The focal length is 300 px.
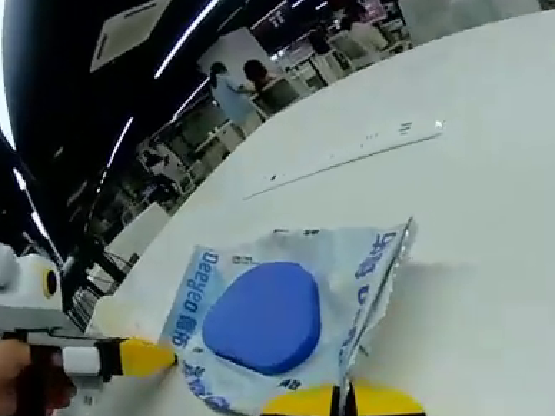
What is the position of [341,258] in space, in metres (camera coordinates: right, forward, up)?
(0.034, 0.157, -0.027)

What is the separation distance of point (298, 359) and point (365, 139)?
256 millimetres

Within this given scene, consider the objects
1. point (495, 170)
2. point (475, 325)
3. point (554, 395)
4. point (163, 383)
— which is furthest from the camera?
point (163, 383)

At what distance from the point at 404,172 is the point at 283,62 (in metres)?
3.712

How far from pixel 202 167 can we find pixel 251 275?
16.207ft

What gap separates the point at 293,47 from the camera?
10.740ft

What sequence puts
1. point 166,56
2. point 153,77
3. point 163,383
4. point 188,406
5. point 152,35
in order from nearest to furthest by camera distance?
1. point 188,406
2. point 163,383
3. point 152,35
4. point 166,56
5. point 153,77

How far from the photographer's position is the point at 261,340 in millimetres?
158

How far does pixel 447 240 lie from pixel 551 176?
0.075 meters

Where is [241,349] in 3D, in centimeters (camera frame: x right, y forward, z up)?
(-2.4, 16.4, -8.3)

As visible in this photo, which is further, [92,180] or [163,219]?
[92,180]

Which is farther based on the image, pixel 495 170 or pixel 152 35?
pixel 152 35

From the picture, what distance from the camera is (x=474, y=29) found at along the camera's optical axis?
0.531 m

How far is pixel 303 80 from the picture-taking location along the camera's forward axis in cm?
355.8

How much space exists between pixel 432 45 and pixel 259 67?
222.0cm

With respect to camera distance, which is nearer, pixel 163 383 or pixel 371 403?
pixel 371 403

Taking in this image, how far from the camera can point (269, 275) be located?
0.196m

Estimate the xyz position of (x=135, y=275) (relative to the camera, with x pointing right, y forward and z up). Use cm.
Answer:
(-33.5, 63.0, -14.1)

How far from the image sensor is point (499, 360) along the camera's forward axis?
2.93 inches

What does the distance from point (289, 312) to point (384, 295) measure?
68 millimetres

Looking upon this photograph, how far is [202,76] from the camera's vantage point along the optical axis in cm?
505.8

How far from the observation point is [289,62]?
342.4 cm

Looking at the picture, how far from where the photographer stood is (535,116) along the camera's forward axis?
0.158m
